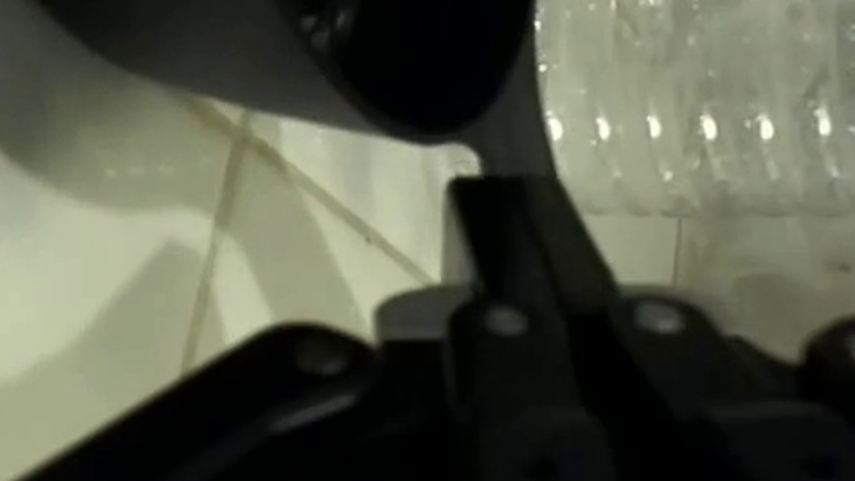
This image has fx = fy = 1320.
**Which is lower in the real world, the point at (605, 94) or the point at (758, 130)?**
The point at (605, 94)

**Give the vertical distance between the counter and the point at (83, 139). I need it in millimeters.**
0mm

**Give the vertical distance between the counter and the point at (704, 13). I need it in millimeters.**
57mm

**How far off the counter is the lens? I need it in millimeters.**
122mm

